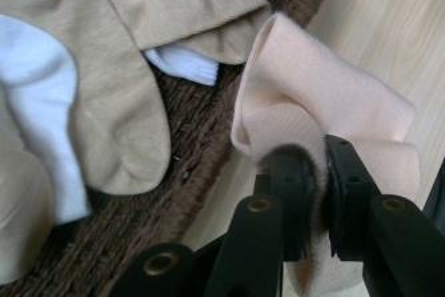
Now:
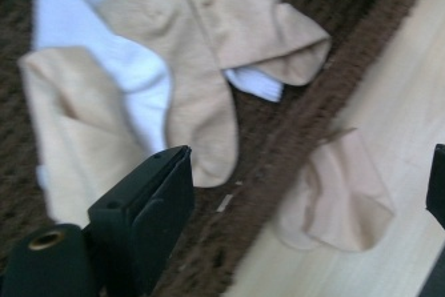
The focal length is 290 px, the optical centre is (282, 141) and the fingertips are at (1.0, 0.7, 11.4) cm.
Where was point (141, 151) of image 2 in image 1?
[36, 158]
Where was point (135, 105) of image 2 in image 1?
[26, 101]
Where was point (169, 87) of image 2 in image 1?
[73, 75]
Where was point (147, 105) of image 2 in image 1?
[43, 100]
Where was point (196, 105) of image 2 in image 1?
[112, 96]
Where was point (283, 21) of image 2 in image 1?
out of view
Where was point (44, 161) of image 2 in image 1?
out of view
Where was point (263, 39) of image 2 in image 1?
[187, 9]
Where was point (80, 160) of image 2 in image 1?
out of view
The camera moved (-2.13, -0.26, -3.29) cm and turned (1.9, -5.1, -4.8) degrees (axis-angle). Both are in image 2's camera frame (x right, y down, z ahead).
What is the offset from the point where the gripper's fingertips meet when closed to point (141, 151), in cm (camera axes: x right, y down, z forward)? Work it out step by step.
In image 1: (36, 158)
Lens distortion: small
Corrected for the turn = (36, 158) rotated by (-1.9, 5.1, 4.8) degrees = (76, 148)
Disparity in x = 76 - 141 = -65 px
Pixels from centre = 76 - 282 = -206 px
Depth = (focal length × move right - pixels from centre × move ahead) / disparity = (290 × (-2.13) - (-206) × (-3.29)) / (-65) = (-617.7 - 677.74) / (-65) = -1295.44 / (-65) = 19.9 cm
Right of the camera = (x - centre x) × depth / focal length = (141 - 282) × 19.9 / 290 = -9.7 cm
Down from the camera = (y - centre y) × depth / focal length = (151 - 141) × 19.9 / 290 = 0.7 cm
From the fingertips = (right, down, depth) - fingertips = (-9.7, 0.7, 19.9) - (1.0, 0.7, 11.4) = (-10.7, 0.0, 8.5) cm
Would closing now pinch that exact spot? no
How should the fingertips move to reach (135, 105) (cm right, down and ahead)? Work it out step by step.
In image 1: (26, 101)
Lens distortion: small
Corrected for the turn = (26, 101) rotated by (-1.9, 5.1, 4.8) degrees = (73, 95)
Disparity in x = 73 - 135 = -62 px
Pixels from centre = 73 - 282 = -209 px
Depth = (focal length × move right - pixels from centre × move ahead) / disparity = (290 × (-2.13) - (-209) × (-3.29)) / (-62) = (-617.7 - 687.61) / (-62) = -1305.31 / (-62) = 21.1 cm
Right of the camera = (x - centre x) × depth / focal length = (135 - 282) × 21.1 / 290 = -10.7 cm
Down from the camera = (y - centre y) × depth / focal length = (105 - 141) × 21.1 / 290 = -2.6 cm
From the fingertips = (right, down, depth) - fingertips = (-10.7, -2.6, 21.1) - (1.0, 0.7, 11.4) = (-11.7, -3.3, 9.7) cm
Would closing now pinch that exact spot? no
